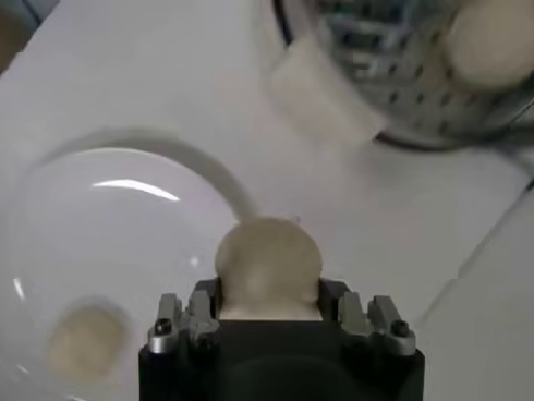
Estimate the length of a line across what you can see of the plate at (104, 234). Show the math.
Physical span ≈ 31.8 cm
Edges: (18, 378), (162, 156)
Span in pixels = √((162 − 18)² + (378 − 156)²) = 265 px
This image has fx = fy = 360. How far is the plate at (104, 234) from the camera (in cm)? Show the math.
Depth = focal length × physical span / span in pixels = 360 × 31.8 / 265 = 43.2 cm
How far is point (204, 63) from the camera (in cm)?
41.8
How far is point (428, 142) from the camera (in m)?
0.270
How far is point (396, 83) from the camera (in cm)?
30.8
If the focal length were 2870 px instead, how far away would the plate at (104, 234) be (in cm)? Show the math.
Depth = focal length × physical span / span in pixels = 2870 × 31.8 / 265 = 344.4 cm
